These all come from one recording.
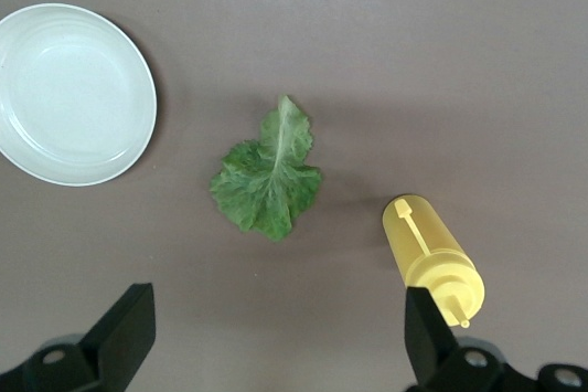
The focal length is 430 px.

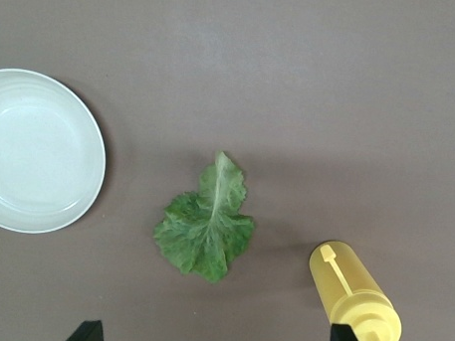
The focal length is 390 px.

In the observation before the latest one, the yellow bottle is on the right.
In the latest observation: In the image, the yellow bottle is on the right.
